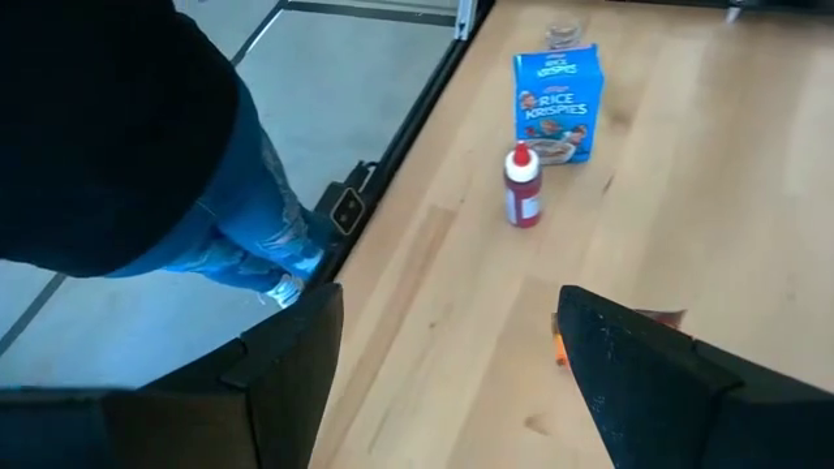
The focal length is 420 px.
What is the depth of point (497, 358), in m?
0.389
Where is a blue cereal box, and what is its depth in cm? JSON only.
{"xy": [557, 73], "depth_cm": 36.6}
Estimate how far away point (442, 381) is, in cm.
39.2
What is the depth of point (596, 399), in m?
0.088
